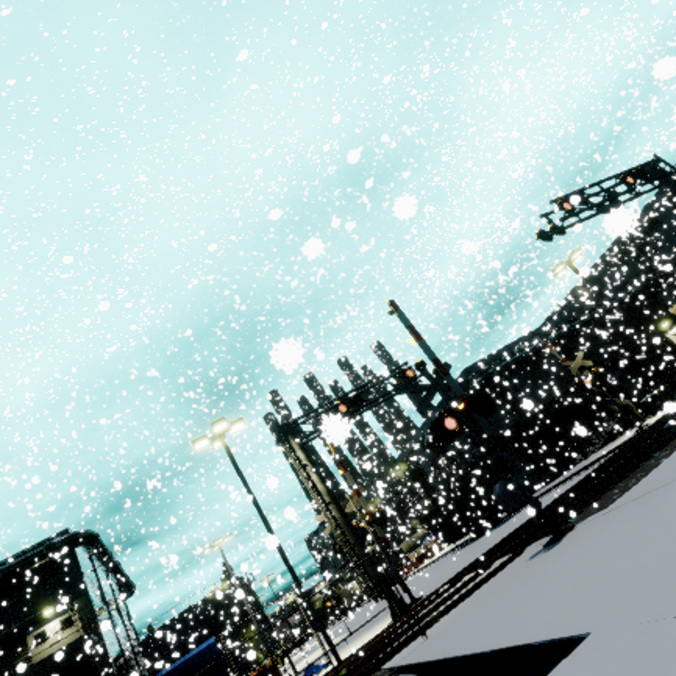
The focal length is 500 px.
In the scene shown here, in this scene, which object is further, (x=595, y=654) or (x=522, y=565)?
(x=522, y=565)

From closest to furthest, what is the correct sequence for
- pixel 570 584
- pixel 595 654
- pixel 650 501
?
pixel 595 654, pixel 570 584, pixel 650 501

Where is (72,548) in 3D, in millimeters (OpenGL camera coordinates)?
(-17646, -13804, -32280)

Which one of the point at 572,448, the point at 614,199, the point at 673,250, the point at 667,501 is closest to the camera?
the point at 667,501

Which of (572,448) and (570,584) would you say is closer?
(570,584)

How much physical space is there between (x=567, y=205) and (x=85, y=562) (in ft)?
128

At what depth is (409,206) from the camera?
9.10ft

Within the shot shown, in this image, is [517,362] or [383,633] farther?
[517,362]

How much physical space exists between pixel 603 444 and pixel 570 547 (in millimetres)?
32821

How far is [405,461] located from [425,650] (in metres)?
51.1

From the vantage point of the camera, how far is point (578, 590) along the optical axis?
7.21 meters

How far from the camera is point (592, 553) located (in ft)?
28.9

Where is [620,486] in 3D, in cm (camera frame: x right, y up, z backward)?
(794, -416, -1546)

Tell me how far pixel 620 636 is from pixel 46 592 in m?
36.9

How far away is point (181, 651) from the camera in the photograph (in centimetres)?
6720

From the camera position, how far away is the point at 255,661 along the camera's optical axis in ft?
226

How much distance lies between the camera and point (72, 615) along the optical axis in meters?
29.4

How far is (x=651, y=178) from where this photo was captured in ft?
75.2

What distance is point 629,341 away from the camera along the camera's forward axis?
1884 inches

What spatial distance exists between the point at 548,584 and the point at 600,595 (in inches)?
98.5

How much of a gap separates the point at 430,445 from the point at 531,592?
4438 centimetres

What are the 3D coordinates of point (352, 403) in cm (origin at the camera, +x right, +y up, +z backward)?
(51, -299, -2390)

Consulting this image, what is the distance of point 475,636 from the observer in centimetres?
875
